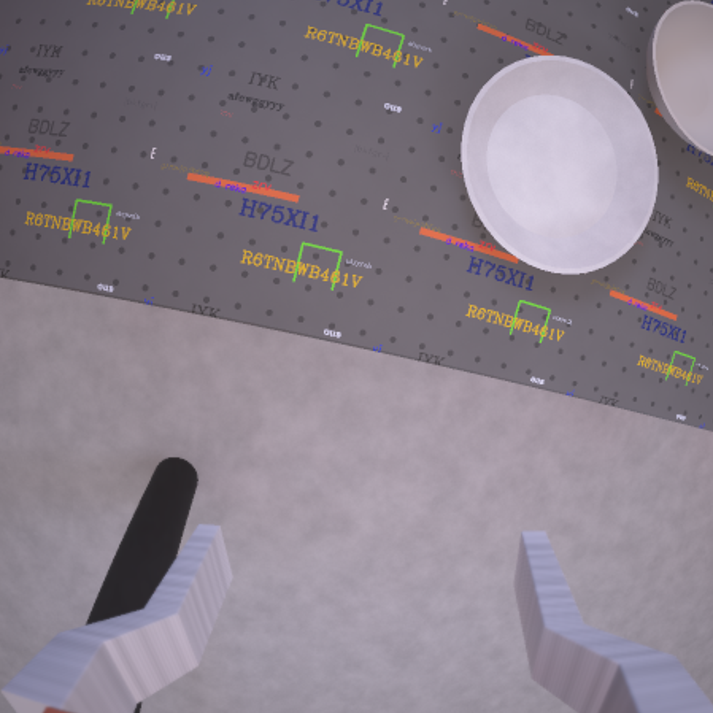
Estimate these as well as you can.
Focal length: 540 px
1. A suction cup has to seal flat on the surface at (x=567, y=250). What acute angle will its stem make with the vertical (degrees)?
43
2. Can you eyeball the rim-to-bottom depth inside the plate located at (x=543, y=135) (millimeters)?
21
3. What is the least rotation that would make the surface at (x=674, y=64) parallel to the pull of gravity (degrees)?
89
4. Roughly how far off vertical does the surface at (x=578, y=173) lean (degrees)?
90
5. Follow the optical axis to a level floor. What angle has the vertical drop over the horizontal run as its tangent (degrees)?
76
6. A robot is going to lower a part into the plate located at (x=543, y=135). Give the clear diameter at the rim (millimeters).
154
